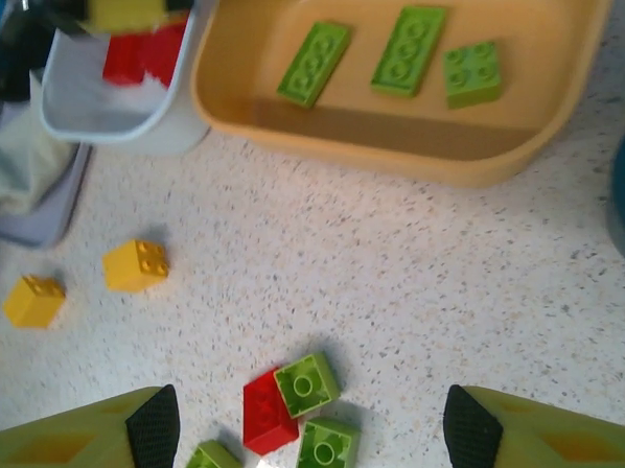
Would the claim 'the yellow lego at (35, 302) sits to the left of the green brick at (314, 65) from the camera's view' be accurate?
yes
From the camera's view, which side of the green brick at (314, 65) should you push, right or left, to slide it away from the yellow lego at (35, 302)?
left
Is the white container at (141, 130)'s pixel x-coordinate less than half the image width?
yes
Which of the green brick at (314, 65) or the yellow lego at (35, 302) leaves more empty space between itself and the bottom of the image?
the green brick
